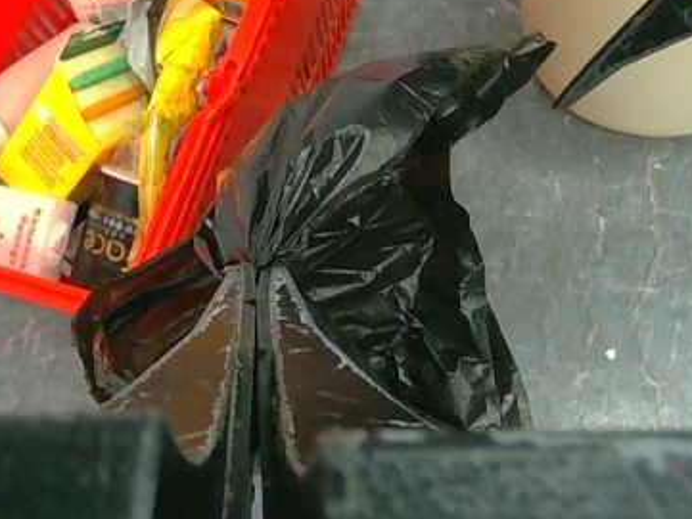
In terms of distance from the camera, does the spot at [629, 270] exceed the spot at [482, 75]?
Yes.

Compute the depth of the spot at [298, 213] in camera coordinates.
It's roughly 16.6 centimeters from the lens.

depth of the spot at [572, 257]
Looks like 59.6 centimeters.

If I'm looking through this camera, how far away is the spot at [33, 148]?
Roughly 55.0 centimeters from the viewpoint.

Please compute the straight-line distance between the spot at [583, 263] and the spot at [33, 148].
Somewhere around 42.9 centimeters.

Compute the depth of the spot at [583, 263] in camera coordinates.
Estimated at 59.3 centimeters.

Camera distance of the spot at [579, 213]?
The camera is 60.8 centimeters from the spot at [579, 213].

